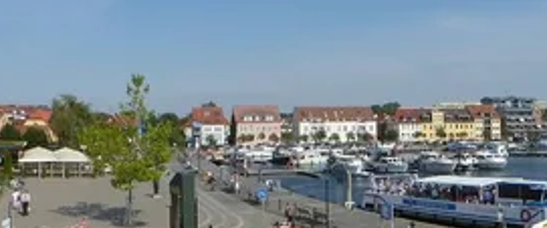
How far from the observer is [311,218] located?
1585 inches

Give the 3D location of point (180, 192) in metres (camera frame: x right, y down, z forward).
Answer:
(-2.87, 2.46, 27.54)

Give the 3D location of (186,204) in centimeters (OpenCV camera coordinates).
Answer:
(-266, 281, 2725)

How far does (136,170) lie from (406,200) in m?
16.9

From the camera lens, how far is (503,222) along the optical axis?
39.7m

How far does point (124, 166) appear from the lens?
133ft

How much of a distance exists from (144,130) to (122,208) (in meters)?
4.48

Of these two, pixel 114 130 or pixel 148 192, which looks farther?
pixel 148 192

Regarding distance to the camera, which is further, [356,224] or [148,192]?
[148,192]

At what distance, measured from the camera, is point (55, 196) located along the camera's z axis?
54.9 m

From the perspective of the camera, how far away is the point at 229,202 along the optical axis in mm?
51814

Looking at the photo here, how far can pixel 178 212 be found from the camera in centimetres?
2766

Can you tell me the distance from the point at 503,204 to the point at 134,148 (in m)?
18.2

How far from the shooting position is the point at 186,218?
27.1 m

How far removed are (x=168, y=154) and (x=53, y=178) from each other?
33.9 metres

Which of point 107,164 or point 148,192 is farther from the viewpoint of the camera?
point 148,192

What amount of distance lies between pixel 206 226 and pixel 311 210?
28.5 ft

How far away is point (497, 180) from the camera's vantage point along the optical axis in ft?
145

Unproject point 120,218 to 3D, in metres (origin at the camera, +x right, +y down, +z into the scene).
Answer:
(-7.14, 4.92, 41.61)

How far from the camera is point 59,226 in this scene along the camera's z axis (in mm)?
38412

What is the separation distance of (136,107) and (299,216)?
1092cm
